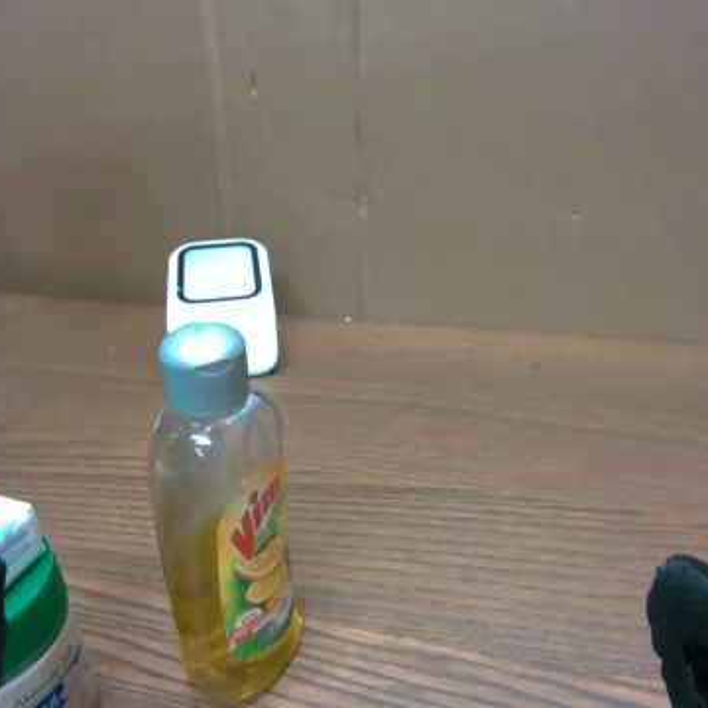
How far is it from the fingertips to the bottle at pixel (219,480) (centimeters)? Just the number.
14.7
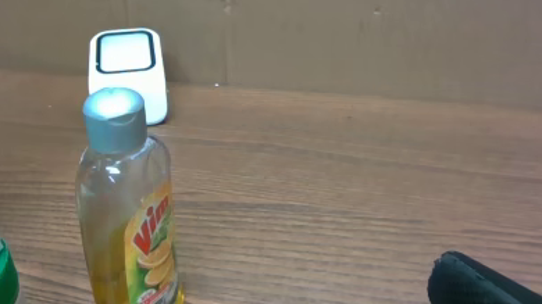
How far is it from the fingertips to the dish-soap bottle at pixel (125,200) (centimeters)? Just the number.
14.7
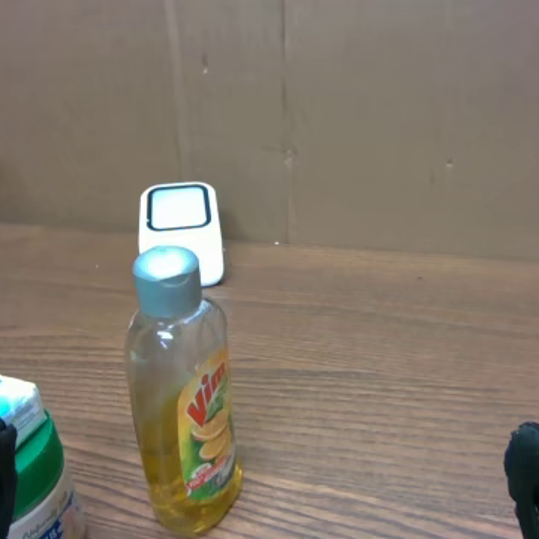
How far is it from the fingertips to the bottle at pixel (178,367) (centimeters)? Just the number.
14.7
